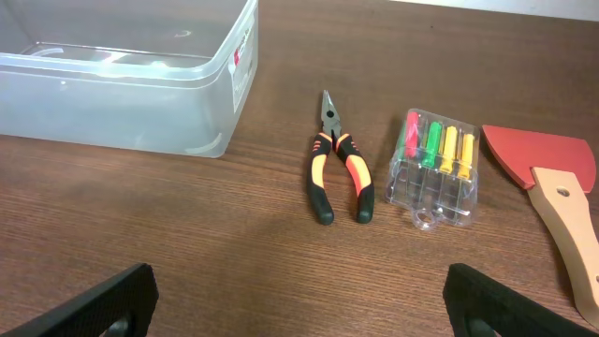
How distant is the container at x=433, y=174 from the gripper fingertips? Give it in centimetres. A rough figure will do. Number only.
21
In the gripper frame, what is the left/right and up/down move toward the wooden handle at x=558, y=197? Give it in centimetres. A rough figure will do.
right by 21, then down by 5
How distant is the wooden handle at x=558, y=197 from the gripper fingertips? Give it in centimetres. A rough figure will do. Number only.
26
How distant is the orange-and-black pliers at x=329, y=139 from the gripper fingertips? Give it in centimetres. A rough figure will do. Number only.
20
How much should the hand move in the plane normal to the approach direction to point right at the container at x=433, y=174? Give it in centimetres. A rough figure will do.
right by 12, then down by 4
